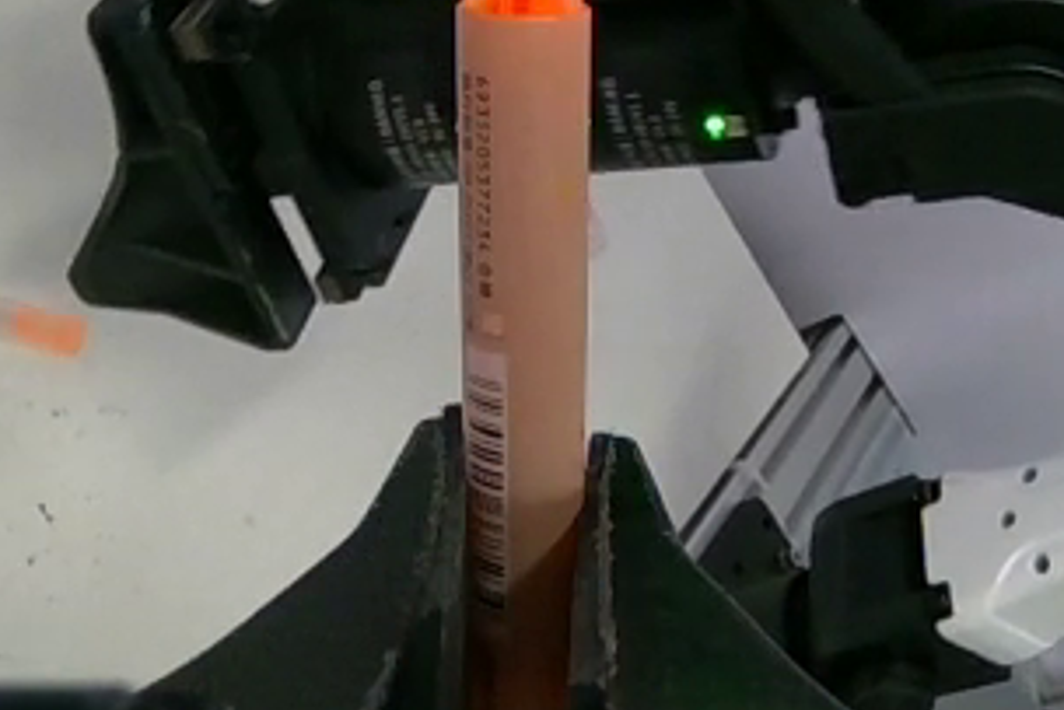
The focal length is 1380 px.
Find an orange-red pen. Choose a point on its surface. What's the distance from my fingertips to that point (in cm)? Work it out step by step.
Where the fingertips would meet: pixel (545, 459), depth ≈ 14.9 cm
Orange-red pen: pixel (523, 148), depth ≈ 10.9 cm
Ahead = object depth - fingertip depth = 10.9 - 14.9 = -4.0 cm
Right of the fingertips ≈ 0.0 cm
Down from the fingertips ≈ -2.9 cm
Distance = sqrt(ahead^2 + right^2 + down^2) = sqrt((-4.0)^2 + 0.0^2 + (-2.9)^2) = 4.9 cm
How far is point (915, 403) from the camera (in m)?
0.866
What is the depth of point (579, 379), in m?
0.120
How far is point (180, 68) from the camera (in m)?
0.306
